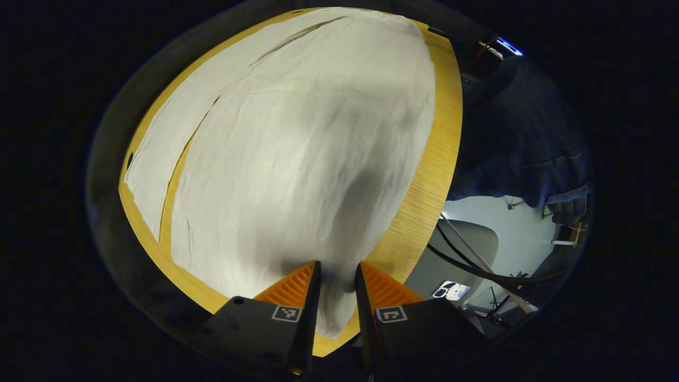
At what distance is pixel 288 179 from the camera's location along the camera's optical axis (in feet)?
0.491

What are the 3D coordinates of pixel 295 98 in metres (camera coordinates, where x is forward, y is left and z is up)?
(0.153, 0.047, 0.118)

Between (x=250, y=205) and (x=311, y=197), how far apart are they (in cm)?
6.2

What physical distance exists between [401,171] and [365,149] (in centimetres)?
4.1

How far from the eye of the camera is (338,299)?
13.6cm

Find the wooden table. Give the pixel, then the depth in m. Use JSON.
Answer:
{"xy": [443, 148], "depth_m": 0.148}

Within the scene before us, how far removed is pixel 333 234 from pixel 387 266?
64 mm

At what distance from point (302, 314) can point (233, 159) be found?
0.169 metres

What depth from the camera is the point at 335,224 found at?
0.480 feet

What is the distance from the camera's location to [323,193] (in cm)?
14.7

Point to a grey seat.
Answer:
[480,235]

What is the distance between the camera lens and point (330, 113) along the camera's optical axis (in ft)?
0.496

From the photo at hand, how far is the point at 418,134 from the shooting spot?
0.148 meters

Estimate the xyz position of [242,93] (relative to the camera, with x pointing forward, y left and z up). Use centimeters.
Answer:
(15.5, 12.3, 14.6)

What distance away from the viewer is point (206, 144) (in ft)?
0.502

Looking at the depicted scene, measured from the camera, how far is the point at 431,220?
0.477ft
